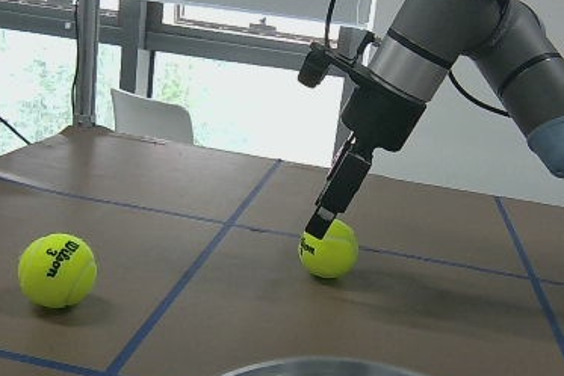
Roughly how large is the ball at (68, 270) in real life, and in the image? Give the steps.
Physical span ~ 6.7 cm
Edges: (18, 270), (96, 270)
Span in the image = 96 - 18 = 78 px
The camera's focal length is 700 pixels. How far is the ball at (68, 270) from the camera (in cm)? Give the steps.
Distance = focal length * physical span / span in the image = 700 * 6.7 / 78 = 60.1 cm
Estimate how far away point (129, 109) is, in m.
2.054
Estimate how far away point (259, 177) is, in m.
1.164
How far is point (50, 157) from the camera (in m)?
1.116
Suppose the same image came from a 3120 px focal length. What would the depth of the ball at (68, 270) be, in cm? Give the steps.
Distance = focal length * physical span / span in the image = 3120 * 6.7 / 78 = 268.0 cm
